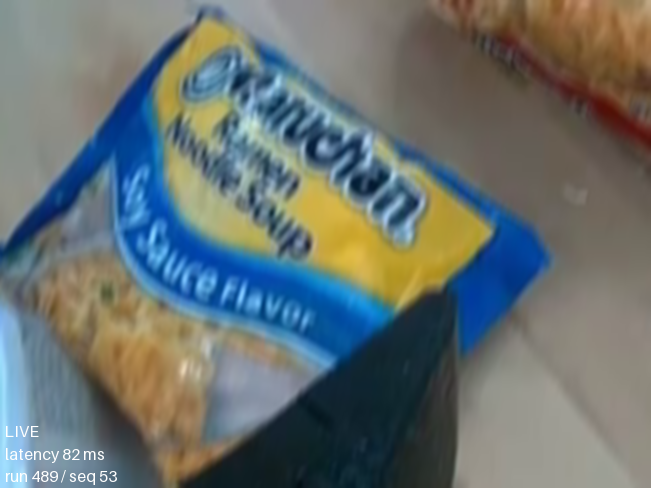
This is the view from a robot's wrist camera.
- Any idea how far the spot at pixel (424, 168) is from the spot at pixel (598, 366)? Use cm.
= 6.8
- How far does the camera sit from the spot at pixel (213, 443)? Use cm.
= 22.4
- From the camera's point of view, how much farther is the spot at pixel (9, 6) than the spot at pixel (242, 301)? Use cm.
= 17.1
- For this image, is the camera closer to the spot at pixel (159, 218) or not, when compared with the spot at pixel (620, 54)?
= No.
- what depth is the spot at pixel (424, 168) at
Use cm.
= 22.7
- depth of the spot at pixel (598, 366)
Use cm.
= 20.9
